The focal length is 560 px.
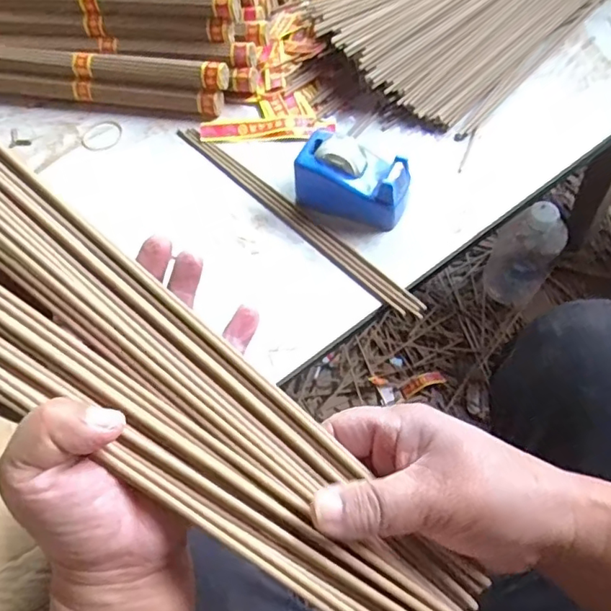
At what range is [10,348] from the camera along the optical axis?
23.5cm

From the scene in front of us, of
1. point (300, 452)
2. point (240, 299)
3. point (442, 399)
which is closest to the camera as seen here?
point (300, 452)

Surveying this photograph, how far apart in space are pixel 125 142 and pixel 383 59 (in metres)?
0.281

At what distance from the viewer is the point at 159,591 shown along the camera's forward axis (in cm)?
23.8

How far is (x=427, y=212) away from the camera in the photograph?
0.510 metres

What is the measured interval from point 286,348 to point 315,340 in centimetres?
2.4

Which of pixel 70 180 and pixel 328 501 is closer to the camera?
pixel 328 501

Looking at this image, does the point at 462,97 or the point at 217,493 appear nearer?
the point at 217,493

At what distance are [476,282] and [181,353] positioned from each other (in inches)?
30.58

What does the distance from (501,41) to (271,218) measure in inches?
12.77

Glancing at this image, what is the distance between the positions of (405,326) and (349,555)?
2.301 ft

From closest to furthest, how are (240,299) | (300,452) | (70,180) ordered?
(300,452) → (240,299) → (70,180)

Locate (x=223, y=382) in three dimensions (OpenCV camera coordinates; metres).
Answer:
(-0.038, 0.036, 0.257)

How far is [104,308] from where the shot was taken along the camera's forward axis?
256 mm

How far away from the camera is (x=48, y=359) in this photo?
0.780 feet

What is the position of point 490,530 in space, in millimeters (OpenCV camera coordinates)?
(75, 92, 226)

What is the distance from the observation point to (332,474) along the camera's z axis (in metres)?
0.253

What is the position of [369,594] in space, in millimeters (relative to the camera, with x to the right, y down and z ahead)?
(27, 121, 232)

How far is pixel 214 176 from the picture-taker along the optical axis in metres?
0.547

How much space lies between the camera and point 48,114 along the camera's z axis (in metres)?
0.619

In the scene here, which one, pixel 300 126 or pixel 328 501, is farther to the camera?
pixel 300 126

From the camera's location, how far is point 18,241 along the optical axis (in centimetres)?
25.5

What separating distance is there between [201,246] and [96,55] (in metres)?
0.268
